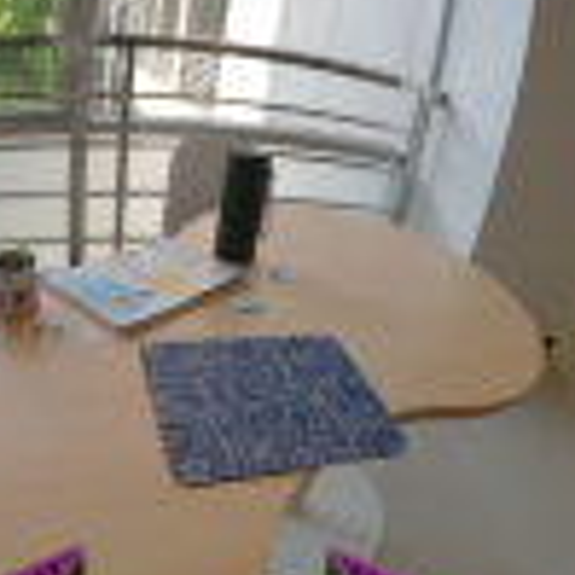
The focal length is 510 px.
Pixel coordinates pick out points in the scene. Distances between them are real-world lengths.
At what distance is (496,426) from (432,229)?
3.145 ft

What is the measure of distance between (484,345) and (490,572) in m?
0.882

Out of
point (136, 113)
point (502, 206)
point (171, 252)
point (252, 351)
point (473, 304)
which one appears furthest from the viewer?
point (502, 206)

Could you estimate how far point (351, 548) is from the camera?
50.50 inches

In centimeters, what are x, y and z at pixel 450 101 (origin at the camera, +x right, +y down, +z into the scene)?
(78.9, -89.6, 221.4)

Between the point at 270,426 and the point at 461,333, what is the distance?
1.612 feet

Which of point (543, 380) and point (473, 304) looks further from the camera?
point (543, 380)

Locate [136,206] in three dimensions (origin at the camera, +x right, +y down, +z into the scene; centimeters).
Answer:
(-61.7, -35.4, 205.0)

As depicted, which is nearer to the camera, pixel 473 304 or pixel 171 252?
pixel 171 252

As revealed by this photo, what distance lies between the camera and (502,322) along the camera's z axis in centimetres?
101.6

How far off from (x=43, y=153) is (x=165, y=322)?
4.839 ft

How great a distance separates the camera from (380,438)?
607mm

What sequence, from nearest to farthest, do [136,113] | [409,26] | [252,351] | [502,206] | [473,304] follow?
[252,351] → [473,304] → [136,113] → [502,206] → [409,26]

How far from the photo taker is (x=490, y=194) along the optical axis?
202.1cm

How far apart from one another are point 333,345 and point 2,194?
1663 mm

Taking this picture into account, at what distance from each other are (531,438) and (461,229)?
3.131ft

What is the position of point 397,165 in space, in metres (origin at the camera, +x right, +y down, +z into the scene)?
(0.566, -0.624, 2.486)

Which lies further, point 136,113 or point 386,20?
point 386,20

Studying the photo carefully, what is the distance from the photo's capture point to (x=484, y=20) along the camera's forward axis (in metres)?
1.928

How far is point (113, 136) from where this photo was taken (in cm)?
189.7

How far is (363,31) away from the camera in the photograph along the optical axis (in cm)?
253.6

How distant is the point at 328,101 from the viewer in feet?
7.254

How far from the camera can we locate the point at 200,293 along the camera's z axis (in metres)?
0.816
